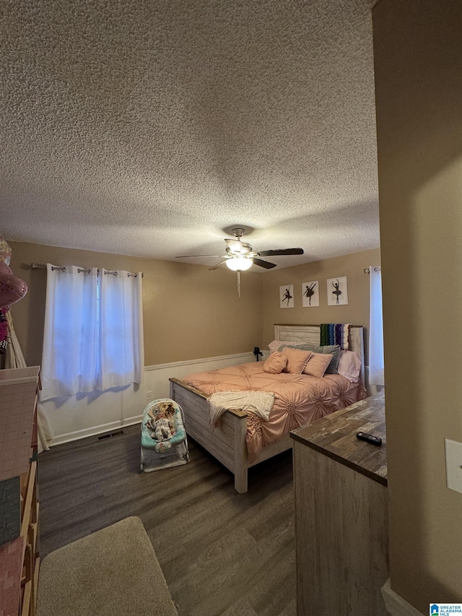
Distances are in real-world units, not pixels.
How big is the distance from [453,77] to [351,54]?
47 centimetres

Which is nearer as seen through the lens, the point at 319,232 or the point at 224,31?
the point at 224,31

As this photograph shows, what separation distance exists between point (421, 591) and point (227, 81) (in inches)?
68.5

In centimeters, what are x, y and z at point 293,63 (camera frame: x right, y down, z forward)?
(23, -90, 86)

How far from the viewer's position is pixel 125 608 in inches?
49.7

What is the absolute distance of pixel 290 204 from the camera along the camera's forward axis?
202 centimetres

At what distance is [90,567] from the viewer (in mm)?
1462

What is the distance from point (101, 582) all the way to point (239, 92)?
267 cm

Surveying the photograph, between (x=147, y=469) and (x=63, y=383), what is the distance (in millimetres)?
1544

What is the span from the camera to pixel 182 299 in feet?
13.3

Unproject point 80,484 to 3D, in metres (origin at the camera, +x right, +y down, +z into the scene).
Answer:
(-1.42, 1.67, 2.21)

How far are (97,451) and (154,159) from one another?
3.12 m

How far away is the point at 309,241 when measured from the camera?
3057mm

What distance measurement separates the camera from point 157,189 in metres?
1.73

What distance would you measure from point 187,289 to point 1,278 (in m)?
3.38

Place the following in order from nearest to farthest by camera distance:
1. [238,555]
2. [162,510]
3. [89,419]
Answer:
[238,555]
[162,510]
[89,419]

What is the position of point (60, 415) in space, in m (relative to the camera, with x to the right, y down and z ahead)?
(-2.17, 1.38, 2.99)

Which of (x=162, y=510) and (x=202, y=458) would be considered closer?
(x=162, y=510)

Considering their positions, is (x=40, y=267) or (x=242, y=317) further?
(x=242, y=317)

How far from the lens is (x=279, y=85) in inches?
37.3

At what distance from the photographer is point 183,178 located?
5.22 feet

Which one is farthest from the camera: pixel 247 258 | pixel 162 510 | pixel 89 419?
pixel 89 419

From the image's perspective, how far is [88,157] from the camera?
138cm
